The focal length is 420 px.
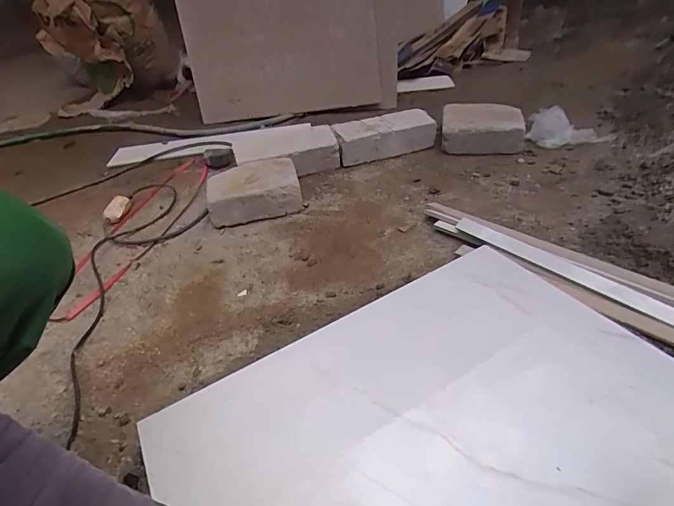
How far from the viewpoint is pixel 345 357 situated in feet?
1.773

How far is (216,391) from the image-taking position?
0.522 meters

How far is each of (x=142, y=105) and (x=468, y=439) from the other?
1.882 metres

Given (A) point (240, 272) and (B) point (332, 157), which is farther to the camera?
(B) point (332, 157)

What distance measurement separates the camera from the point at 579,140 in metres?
1.134

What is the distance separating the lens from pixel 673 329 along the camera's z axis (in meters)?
0.574

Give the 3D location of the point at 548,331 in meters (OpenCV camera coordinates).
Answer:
(0.273, 0.101, 0.538)

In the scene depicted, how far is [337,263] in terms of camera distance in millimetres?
803

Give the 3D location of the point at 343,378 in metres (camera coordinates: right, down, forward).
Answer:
(0.007, 0.155, 0.516)

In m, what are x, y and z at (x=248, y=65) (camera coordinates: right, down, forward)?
(-0.290, -0.613, 1.369)

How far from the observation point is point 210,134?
1382mm

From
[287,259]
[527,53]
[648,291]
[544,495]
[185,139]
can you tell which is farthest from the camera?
[527,53]

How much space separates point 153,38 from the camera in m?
1.808

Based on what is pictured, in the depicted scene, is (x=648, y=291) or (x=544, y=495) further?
(x=648, y=291)

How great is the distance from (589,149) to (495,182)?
1.099ft

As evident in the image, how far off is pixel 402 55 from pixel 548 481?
1940mm

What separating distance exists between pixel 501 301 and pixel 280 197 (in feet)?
1.713

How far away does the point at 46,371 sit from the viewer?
662 millimetres

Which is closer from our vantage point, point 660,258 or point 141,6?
point 660,258

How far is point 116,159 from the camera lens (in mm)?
1304

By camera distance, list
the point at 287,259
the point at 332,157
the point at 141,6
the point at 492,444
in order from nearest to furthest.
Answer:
the point at 492,444 < the point at 287,259 < the point at 332,157 < the point at 141,6

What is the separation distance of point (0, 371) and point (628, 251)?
0.855 metres

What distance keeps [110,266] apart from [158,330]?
0.243m
